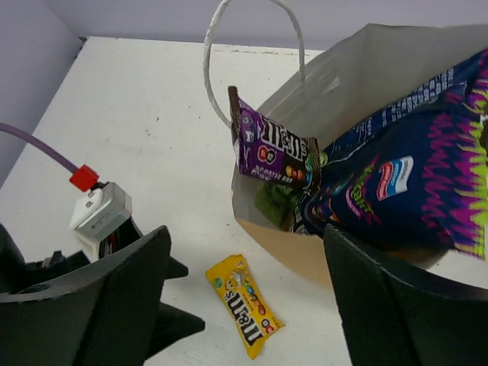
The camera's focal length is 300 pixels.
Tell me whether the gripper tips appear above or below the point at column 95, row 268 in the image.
above

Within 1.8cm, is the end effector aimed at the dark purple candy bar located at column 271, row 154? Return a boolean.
false

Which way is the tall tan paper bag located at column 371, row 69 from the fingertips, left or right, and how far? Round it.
right by 11cm

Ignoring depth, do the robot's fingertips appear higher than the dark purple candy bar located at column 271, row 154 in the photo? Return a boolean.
false

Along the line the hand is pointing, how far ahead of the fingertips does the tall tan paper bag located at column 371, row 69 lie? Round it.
18cm

